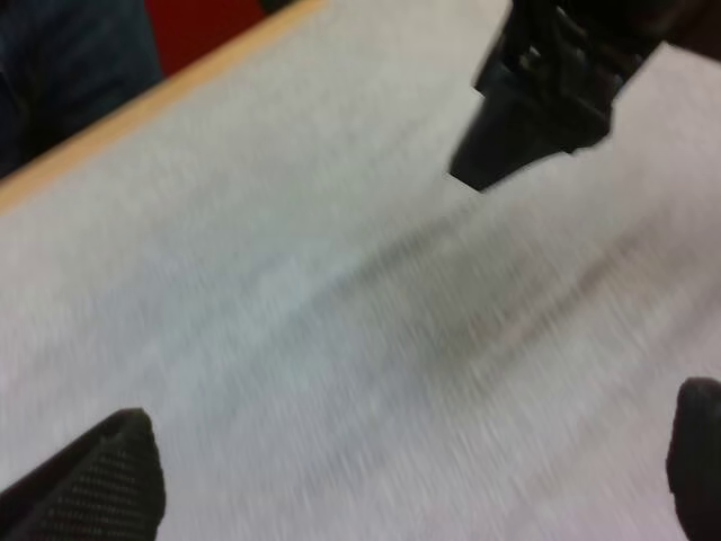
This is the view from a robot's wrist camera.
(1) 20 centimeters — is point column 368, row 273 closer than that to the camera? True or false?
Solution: false
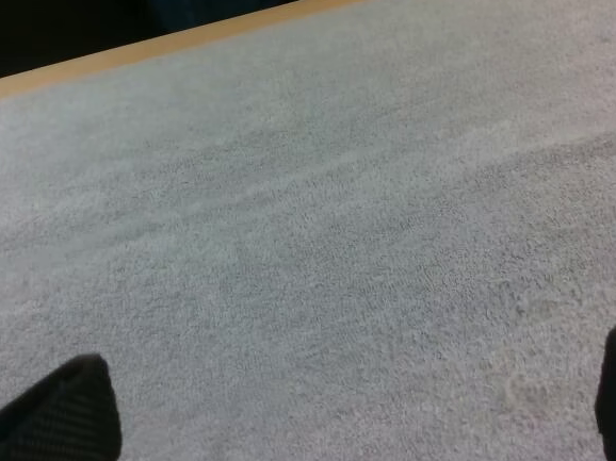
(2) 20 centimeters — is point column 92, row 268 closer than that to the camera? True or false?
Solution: false
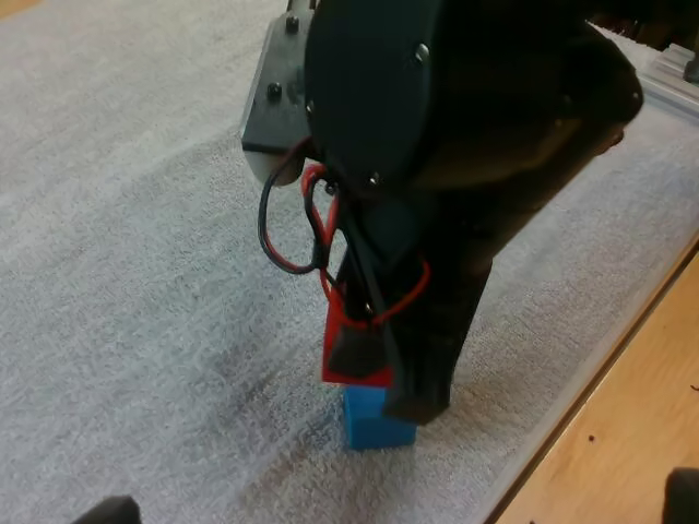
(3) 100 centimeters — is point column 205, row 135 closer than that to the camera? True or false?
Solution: true
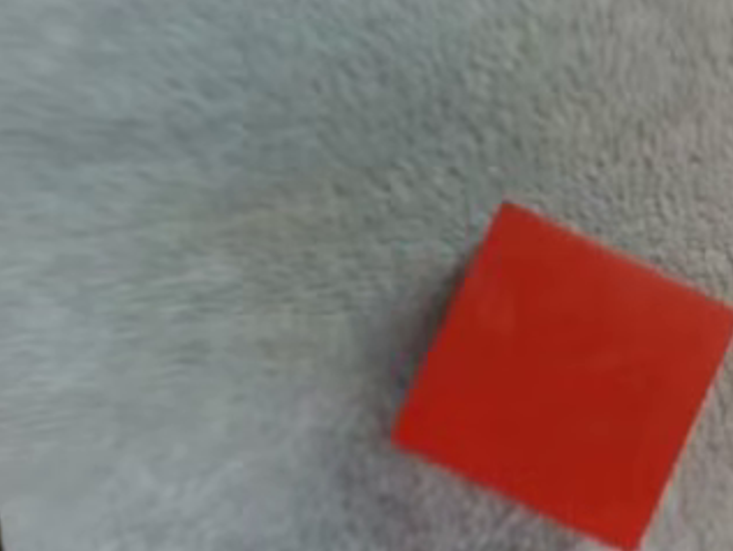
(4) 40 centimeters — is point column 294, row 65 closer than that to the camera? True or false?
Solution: true
